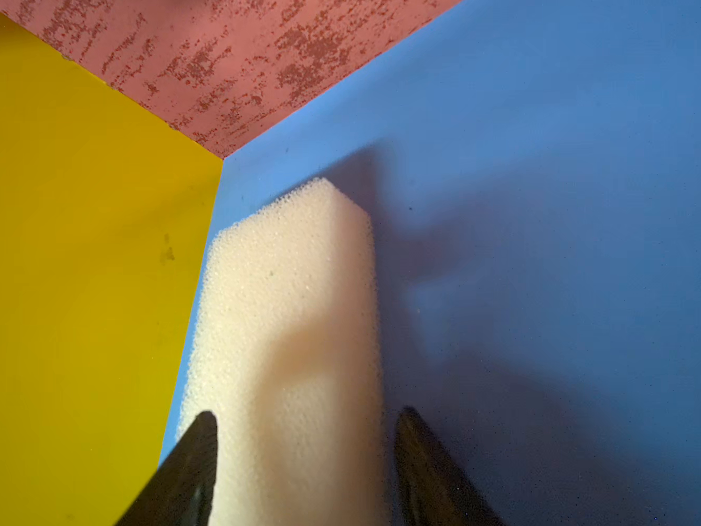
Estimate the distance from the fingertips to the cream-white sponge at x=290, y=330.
1.1 in

